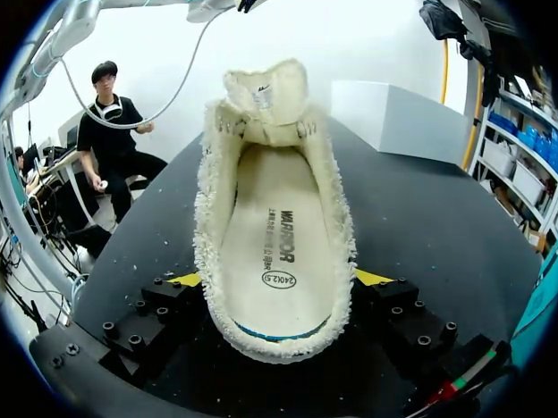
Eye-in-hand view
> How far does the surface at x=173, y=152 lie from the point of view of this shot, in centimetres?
~149.5 centimetres
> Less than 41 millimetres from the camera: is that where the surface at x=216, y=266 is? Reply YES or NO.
NO
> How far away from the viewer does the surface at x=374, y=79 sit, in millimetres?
~1111 millimetres
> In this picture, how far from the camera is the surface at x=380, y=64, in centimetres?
~101.6 centimetres
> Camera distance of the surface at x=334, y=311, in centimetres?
~6.8 centimetres
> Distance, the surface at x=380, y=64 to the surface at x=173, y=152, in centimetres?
~195.7 centimetres
